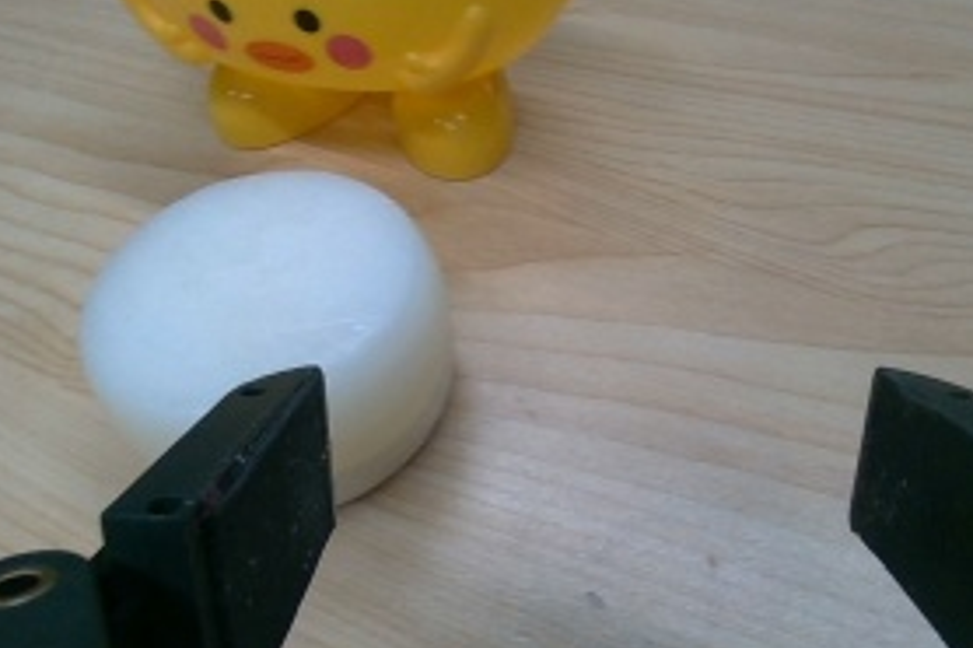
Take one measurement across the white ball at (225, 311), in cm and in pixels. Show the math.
Actual size: about 6.6 cm
Edge pixels: (94, 282), (449, 362)
Apparent size = sqrt((449 - 94)^2 + (362 - 282)^2) = 364 px
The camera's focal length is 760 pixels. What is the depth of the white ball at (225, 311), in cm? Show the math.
Distance = focal length * actual size / apparent size = 760 * 6.6 / 364 = 13.8 cm
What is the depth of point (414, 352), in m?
0.133
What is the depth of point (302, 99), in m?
0.209
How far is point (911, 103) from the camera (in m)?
0.212
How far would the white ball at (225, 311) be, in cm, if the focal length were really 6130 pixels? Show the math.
Distance = focal length * actual size / apparent size = 6130 * 6.6 / 364 = 111.1 cm
